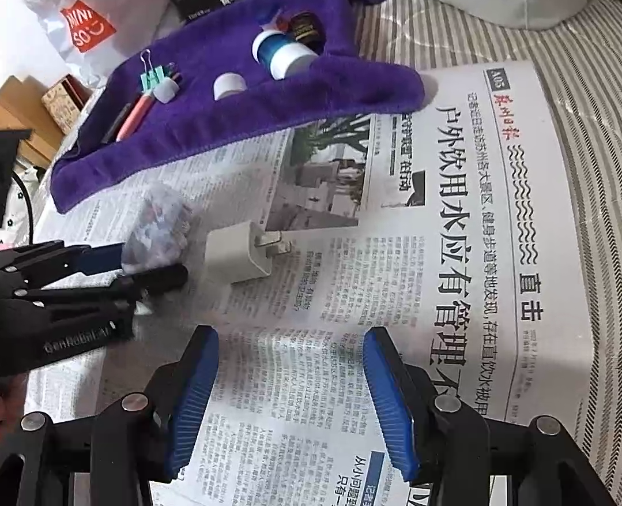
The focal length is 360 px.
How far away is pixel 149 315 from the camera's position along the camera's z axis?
0.705 feet

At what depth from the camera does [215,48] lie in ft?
1.18

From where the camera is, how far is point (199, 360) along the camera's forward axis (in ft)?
0.32

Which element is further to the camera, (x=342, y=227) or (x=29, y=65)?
(x=29, y=65)

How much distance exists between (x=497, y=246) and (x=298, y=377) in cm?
11.3

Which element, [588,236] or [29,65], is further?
[29,65]

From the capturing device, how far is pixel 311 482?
13.8 centimetres

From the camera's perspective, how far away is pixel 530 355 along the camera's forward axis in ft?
0.40

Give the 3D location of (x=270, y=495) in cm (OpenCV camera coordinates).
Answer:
(-1.8, 11.7, 14.1)

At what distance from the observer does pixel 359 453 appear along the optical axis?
13.7 cm

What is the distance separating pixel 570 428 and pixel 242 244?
0.593ft

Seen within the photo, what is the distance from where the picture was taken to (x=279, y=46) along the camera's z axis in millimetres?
236

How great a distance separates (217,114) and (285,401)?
20.1 cm

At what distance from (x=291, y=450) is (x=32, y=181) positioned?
1.32 m

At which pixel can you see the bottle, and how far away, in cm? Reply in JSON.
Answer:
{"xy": [285, 55], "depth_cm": 22.6}

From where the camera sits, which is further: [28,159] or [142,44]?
[28,159]

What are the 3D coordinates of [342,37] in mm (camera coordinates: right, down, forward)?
(24, -152, 218)

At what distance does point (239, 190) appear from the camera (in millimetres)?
240
